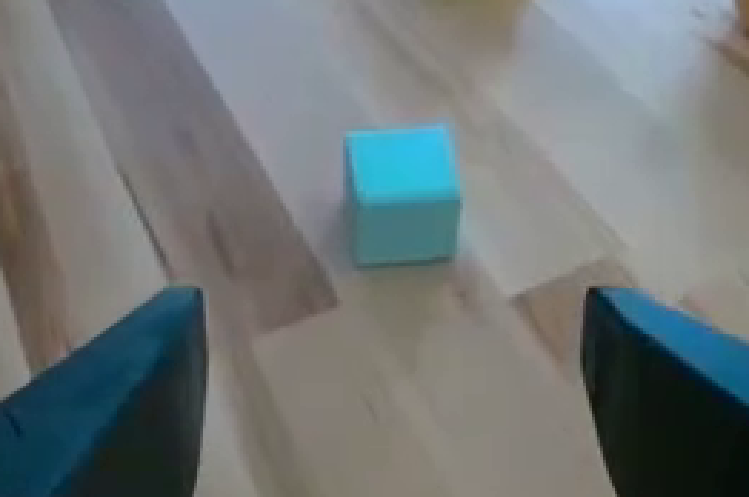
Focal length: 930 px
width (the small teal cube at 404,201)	3 cm.
